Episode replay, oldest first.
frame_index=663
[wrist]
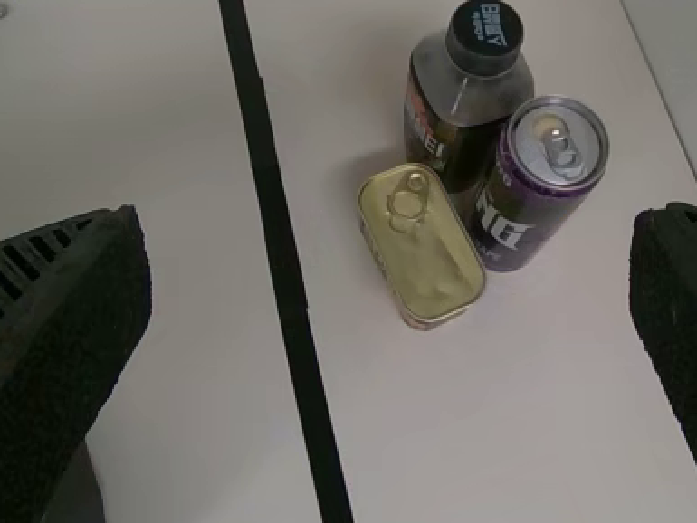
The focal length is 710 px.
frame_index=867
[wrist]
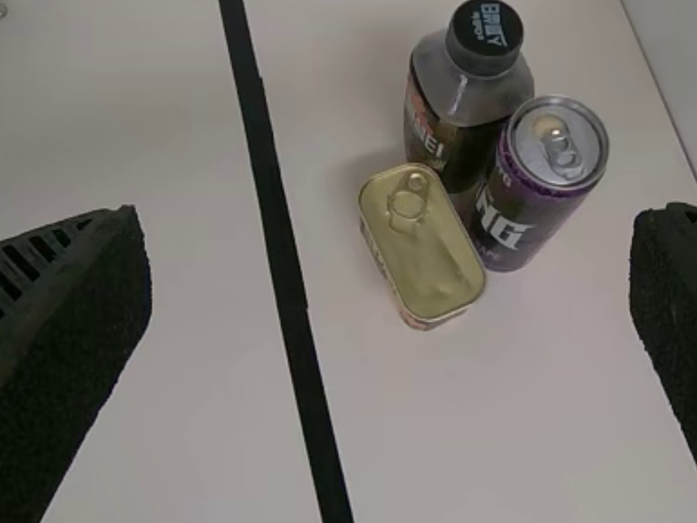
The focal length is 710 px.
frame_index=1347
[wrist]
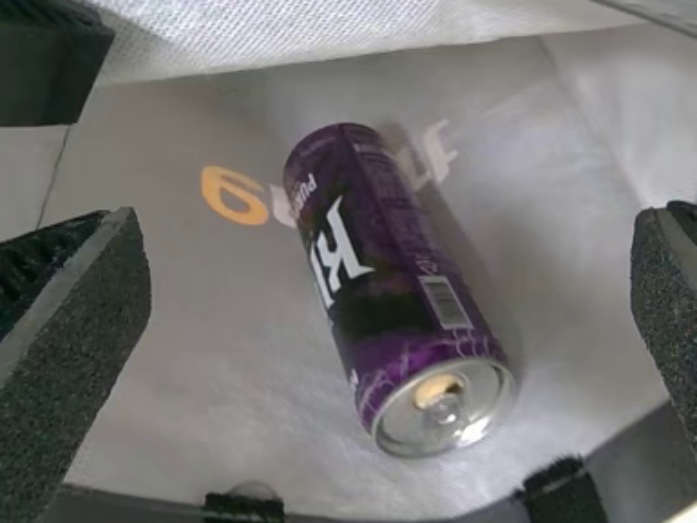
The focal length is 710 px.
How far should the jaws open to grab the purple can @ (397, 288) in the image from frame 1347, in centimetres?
5.2 cm

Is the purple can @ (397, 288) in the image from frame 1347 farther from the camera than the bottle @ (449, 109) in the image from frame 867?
no

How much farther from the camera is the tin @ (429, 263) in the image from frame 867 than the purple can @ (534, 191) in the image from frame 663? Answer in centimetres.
7.8 cm

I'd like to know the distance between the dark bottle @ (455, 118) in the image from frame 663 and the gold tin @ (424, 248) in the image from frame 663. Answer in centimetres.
9.1 cm

